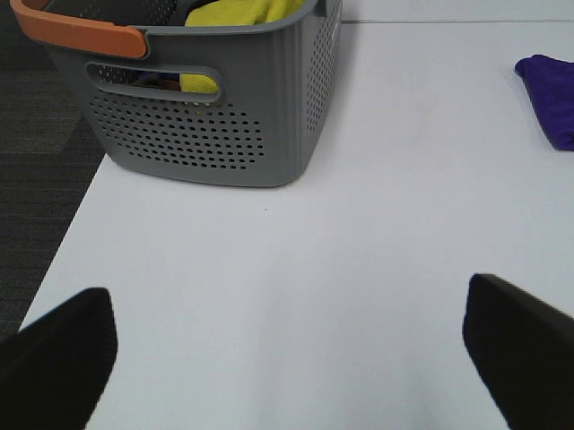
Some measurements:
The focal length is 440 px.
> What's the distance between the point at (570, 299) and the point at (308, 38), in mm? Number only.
305
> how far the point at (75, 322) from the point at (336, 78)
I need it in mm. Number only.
519
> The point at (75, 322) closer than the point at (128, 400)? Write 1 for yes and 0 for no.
1
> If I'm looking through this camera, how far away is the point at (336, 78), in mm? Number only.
574
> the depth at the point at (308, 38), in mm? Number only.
356
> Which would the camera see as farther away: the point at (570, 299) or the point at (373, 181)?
point at (373, 181)
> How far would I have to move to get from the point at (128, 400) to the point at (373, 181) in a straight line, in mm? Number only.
297
